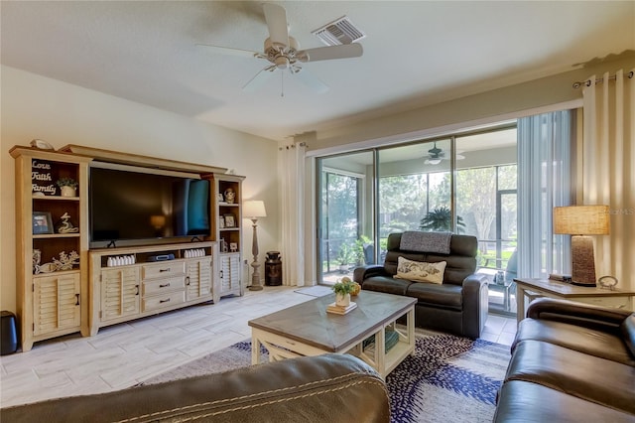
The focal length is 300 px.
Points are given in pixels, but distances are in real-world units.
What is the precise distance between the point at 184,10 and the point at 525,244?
397 centimetres

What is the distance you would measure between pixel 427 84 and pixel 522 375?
312 centimetres

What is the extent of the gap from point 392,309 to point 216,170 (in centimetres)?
324

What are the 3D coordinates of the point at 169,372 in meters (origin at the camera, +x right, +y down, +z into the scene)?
(-1.16, 1.26, 2.36)

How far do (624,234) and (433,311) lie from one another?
6.31ft

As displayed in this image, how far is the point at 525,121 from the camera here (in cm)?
339

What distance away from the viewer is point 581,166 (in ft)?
10.1

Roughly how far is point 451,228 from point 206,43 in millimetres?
3585

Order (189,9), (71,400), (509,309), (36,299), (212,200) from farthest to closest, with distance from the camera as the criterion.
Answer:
1. (212,200)
2. (509,309)
3. (36,299)
4. (189,9)
5. (71,400)

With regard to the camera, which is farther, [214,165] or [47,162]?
[214,165]

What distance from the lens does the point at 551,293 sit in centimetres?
249

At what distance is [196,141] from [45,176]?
1949 millimetres

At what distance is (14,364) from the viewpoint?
8.20ft

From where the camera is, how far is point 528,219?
336 cm

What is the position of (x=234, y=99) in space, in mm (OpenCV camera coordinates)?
(-1067, -1438, 3875)

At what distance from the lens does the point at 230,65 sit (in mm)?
2998

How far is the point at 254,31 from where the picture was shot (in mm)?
2502

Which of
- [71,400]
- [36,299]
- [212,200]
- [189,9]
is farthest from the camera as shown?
[212,200]

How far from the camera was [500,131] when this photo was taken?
12.3ft

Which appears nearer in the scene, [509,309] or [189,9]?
[189,9]

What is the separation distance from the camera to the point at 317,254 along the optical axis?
5.46 meters

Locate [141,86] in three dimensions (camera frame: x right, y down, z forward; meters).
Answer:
(-2.03, -1.44, 3.47)

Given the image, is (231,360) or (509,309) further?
(509,309)
